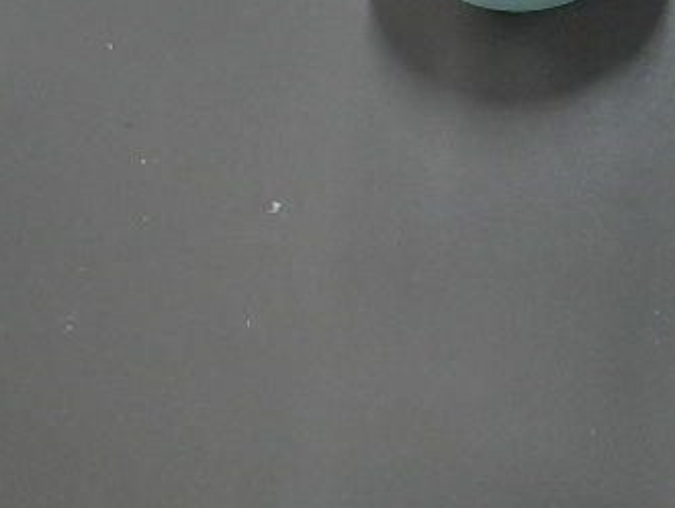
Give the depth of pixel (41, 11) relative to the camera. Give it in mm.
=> 482
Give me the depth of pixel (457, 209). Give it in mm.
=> 404
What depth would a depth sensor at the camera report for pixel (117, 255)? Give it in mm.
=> 440
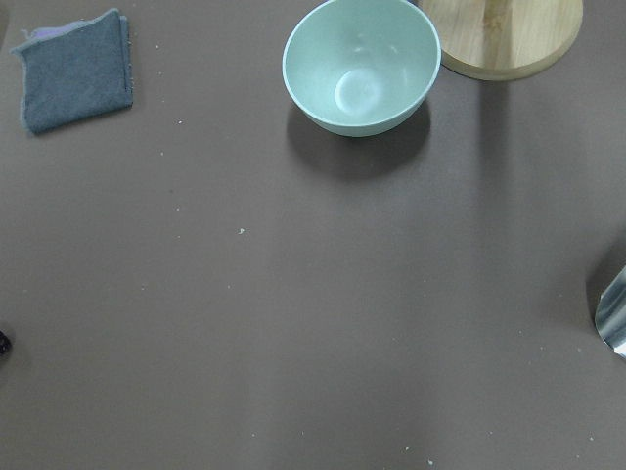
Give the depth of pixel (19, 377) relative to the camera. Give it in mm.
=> 418
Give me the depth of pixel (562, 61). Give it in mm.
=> 412
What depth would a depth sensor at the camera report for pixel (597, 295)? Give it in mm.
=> 355
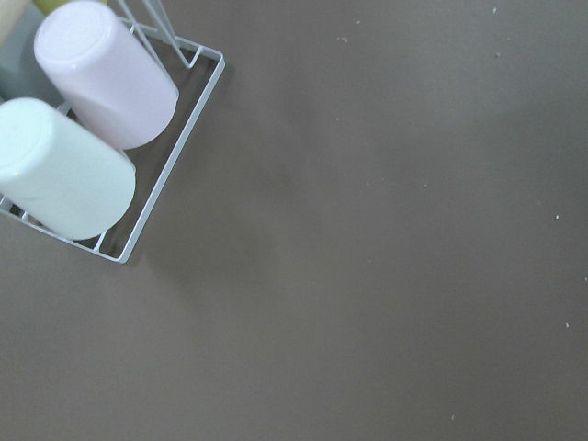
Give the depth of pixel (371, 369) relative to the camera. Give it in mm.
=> 368
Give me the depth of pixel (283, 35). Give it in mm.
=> 455
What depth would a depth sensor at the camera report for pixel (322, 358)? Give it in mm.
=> 371
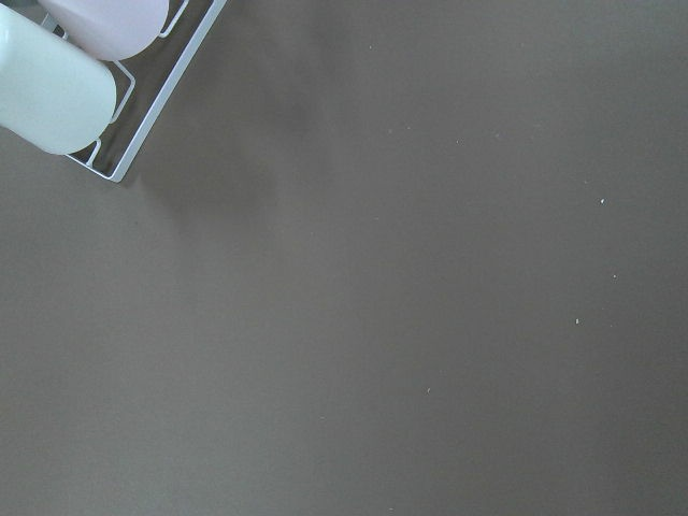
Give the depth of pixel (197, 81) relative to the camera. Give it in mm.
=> 435
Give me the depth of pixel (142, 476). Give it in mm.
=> 425
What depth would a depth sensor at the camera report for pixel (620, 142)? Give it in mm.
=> 400
